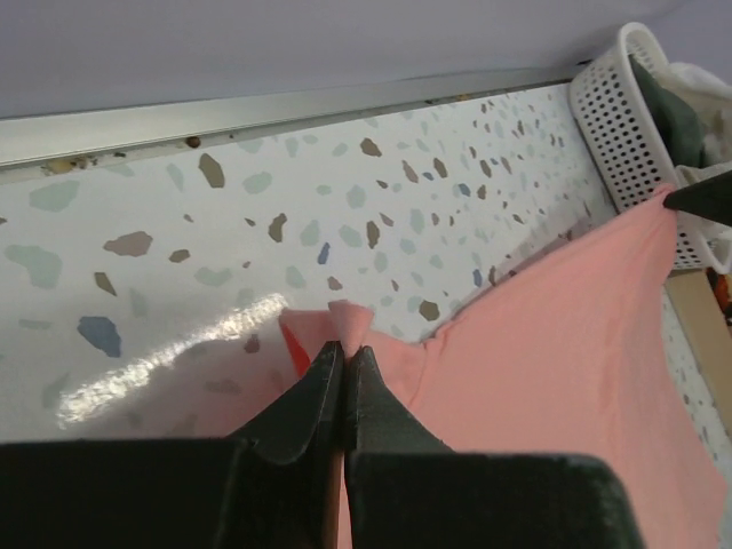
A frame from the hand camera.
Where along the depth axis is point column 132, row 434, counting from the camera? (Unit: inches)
7 inches

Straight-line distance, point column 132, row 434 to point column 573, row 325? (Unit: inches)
15 inches

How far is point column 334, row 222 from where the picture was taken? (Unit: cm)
29 centimeters

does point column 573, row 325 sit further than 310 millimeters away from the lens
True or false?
True

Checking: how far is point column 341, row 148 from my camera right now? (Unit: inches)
12 inches

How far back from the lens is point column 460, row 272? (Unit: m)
0.36 meters

